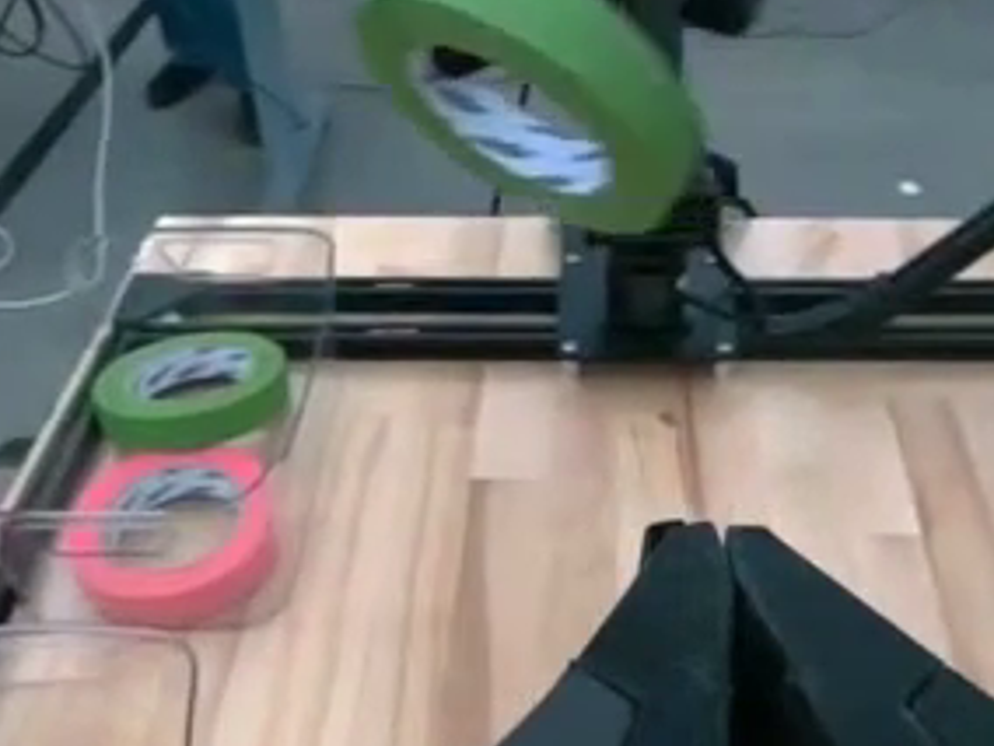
the pink roll at pixel <145, 593>, width
Answer in inches. Just the number.
=> 4.9
Which is nearer to us in this shot, the green tape roll at pixel <596, 57> or the pink roll at pixel <145, 593>?
=> green tape roll
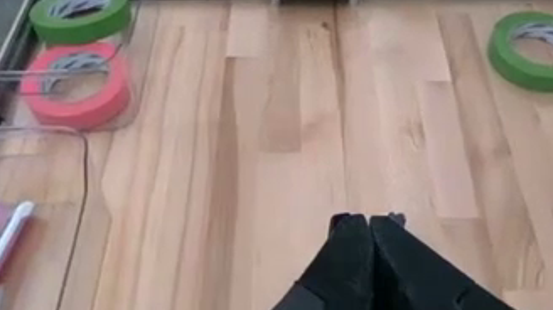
the red-pink roll at pixel <83, 113>, width
Answer in inches. Just the number.
=> 4.8
